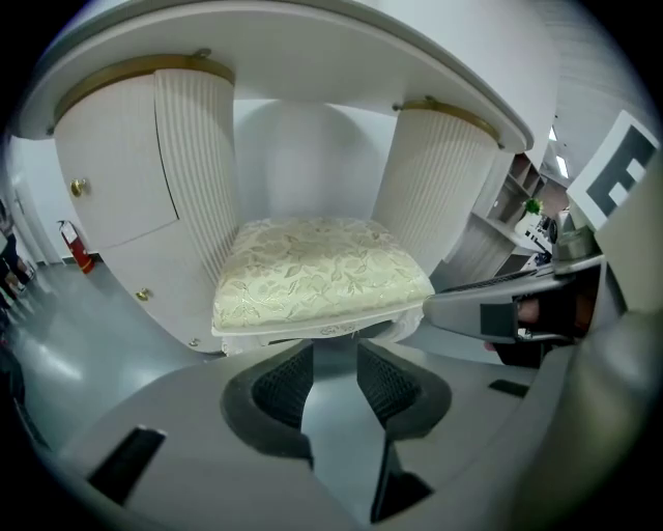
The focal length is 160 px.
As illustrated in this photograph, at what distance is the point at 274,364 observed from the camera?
74mm

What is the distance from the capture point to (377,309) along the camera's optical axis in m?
0.21

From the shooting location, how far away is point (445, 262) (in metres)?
1.18

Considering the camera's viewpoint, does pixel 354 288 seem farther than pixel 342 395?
No

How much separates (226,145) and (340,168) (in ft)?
1.62

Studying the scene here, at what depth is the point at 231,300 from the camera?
17.6cm

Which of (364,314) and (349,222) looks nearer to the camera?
(364,314)

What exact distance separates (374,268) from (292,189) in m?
0.57

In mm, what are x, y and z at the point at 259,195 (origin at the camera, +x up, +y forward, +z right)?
(306, 611, -326)

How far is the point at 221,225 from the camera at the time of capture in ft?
0.89

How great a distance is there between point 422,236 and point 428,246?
1.54 inches

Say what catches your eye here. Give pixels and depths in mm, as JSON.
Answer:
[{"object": "stool", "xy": [321, 273], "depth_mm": 220}]

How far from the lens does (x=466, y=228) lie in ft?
3.30

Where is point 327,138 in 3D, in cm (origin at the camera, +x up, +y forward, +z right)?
(50.2, 51.8, -2.6)

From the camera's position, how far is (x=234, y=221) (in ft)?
1.01

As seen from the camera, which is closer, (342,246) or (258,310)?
(258,310)

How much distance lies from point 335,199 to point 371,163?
0.23 metres

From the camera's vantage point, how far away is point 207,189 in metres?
0.21
